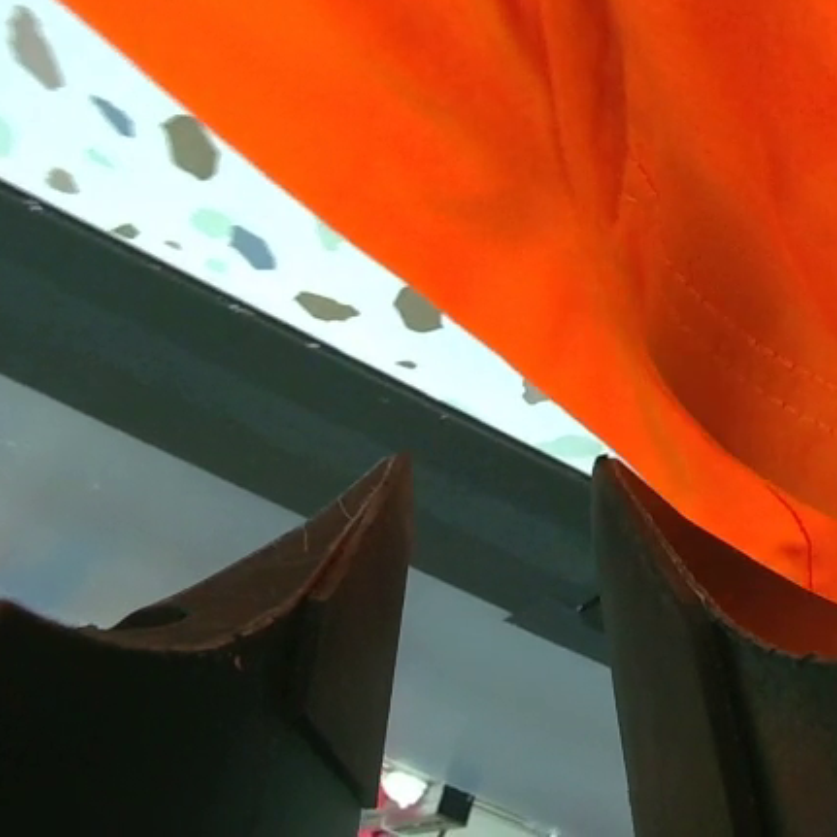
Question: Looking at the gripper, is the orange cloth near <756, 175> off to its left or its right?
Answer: That's right.

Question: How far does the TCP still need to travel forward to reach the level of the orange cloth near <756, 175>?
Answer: About 4.2 centimeters.

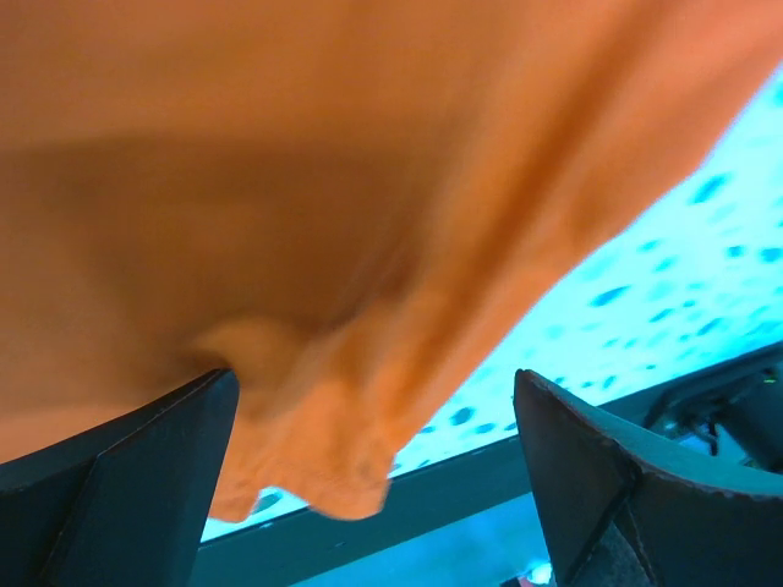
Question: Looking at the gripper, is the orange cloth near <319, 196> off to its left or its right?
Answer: That's left.

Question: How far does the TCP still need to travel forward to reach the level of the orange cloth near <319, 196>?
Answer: About 1.9 centimeters.

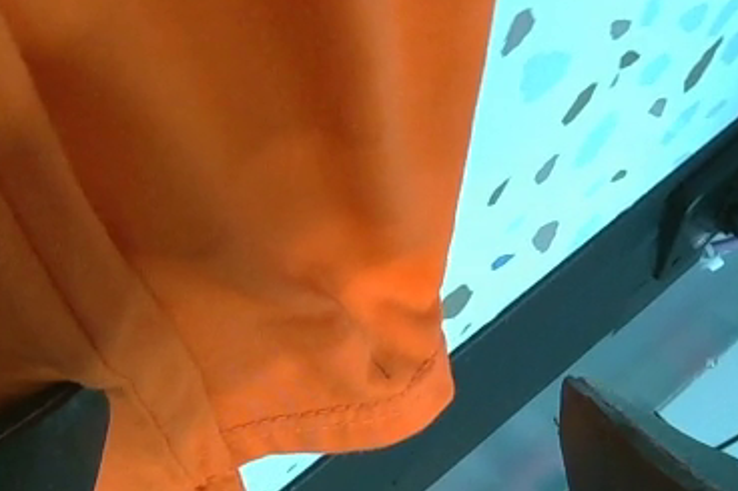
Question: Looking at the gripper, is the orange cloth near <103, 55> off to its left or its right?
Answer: That's left.

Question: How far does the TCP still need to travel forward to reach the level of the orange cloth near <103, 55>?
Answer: About 0.9 centimeters.

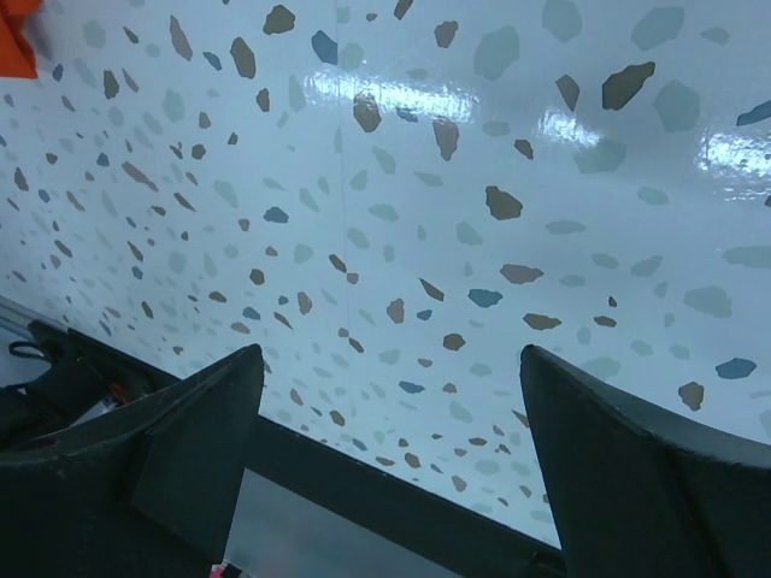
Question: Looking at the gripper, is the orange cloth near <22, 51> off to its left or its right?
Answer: That's left.

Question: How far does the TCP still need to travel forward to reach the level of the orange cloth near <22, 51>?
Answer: About 21.4 centimeters.

